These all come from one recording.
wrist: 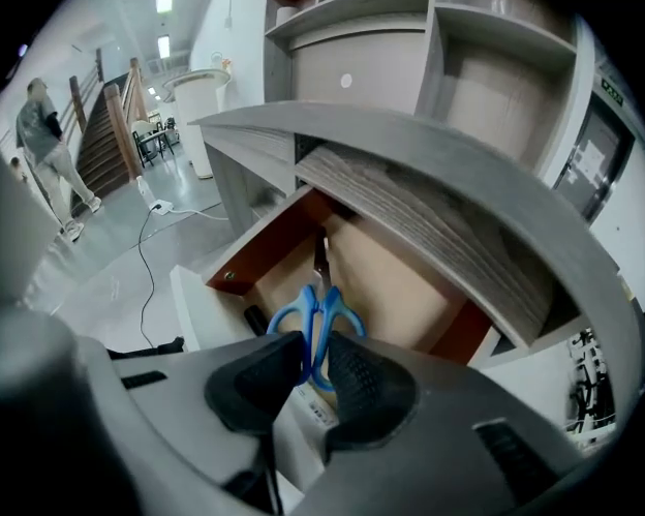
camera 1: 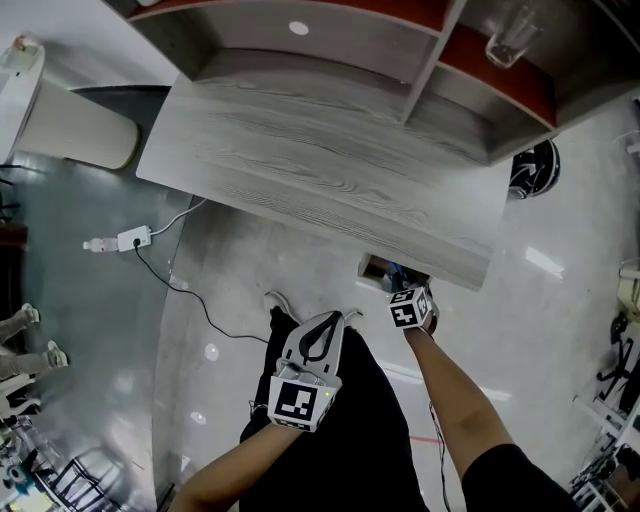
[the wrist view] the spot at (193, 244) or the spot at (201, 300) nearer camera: spot at (201, 300)
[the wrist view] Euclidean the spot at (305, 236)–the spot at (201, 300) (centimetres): 12.5
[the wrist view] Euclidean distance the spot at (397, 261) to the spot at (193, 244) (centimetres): 101.8
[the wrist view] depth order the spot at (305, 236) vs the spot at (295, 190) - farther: spot at (305, 236)
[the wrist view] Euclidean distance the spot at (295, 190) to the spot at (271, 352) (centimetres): 13.4
